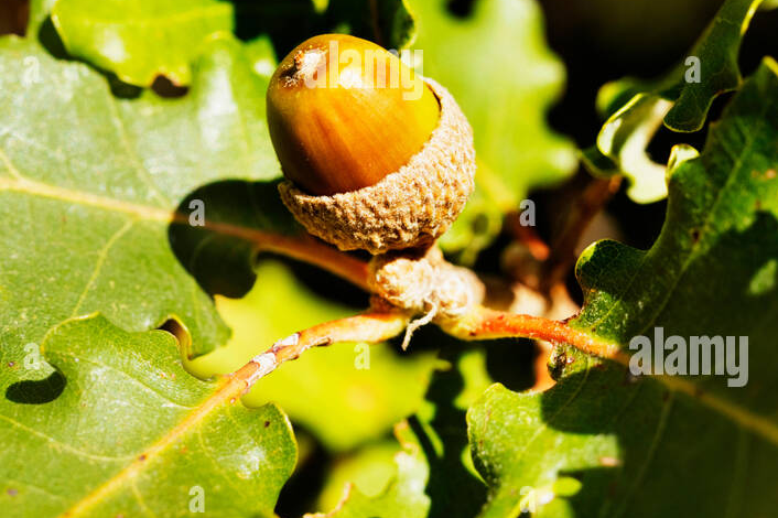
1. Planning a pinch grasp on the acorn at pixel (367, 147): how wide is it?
0.7in
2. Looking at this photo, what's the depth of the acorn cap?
6.2in
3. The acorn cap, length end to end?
0.7in
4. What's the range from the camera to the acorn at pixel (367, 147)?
6.1in
